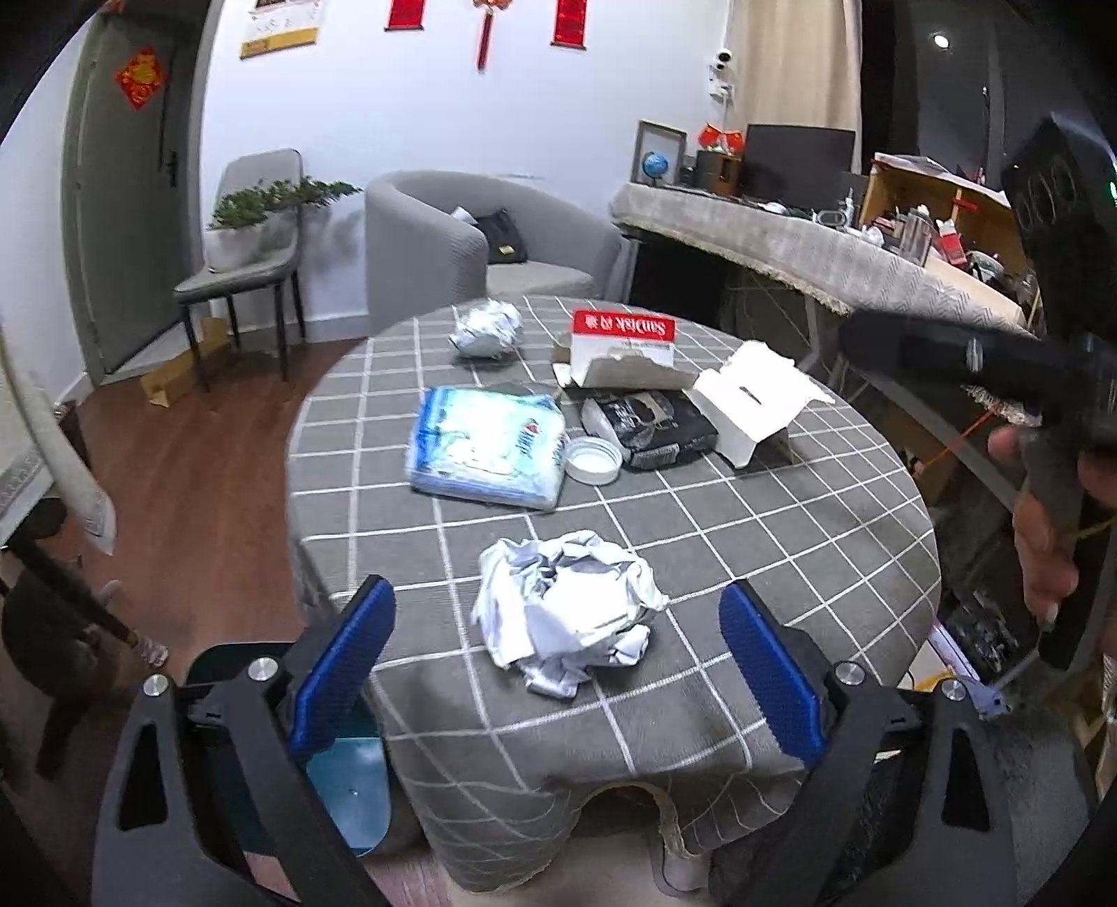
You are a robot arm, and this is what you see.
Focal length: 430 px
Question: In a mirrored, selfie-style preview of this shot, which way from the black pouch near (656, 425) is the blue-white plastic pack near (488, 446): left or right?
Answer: right

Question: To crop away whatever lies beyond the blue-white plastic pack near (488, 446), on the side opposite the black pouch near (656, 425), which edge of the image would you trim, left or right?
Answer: left

